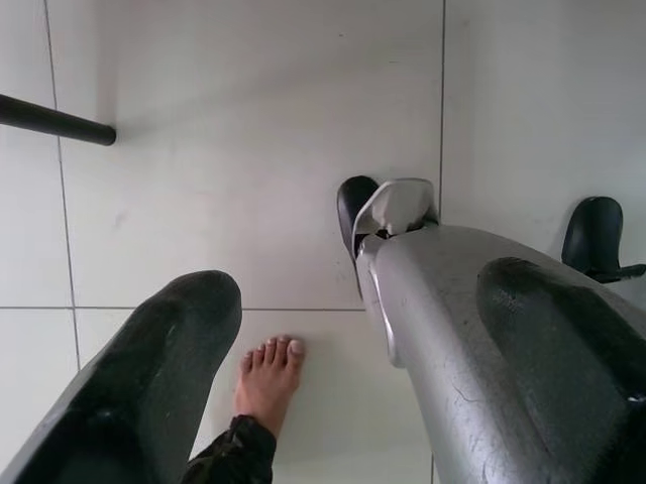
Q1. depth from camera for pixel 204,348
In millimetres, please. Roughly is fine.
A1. Its depth is about 82 mm.

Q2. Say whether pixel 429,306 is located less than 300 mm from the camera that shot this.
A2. yes

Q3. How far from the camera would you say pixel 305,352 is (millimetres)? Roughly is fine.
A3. Roughly 635 mm from the viewpoint.

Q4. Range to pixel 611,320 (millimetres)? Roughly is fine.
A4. Roughly 69 mm.

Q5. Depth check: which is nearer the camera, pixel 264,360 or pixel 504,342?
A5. That's pixel 504,342.

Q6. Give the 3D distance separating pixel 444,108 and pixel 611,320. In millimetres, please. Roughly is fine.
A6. About 536 mm.

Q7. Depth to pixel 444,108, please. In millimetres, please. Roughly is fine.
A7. Close to 556 mm.

